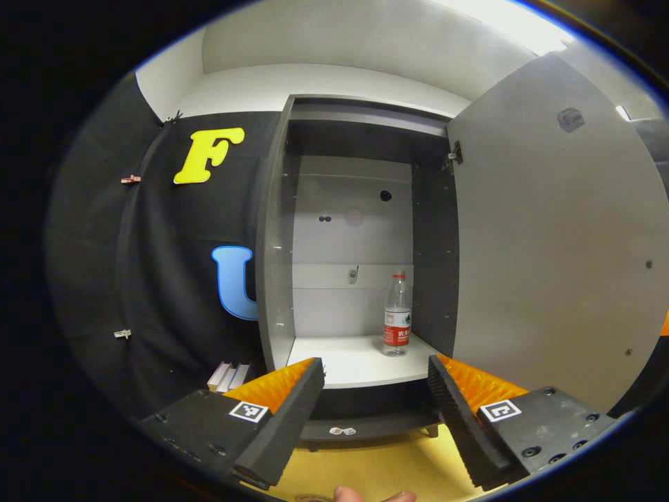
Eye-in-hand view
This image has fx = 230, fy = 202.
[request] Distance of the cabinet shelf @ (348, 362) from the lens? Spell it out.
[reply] forty-five centimetres
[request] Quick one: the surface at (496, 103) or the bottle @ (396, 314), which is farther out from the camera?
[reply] the bottle @ (396, 314)
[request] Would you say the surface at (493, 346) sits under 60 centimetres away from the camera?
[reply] yep
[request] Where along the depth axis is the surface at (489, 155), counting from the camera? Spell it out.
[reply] twenty-eight centimetres
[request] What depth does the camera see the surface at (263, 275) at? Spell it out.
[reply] thirty-three centimetres
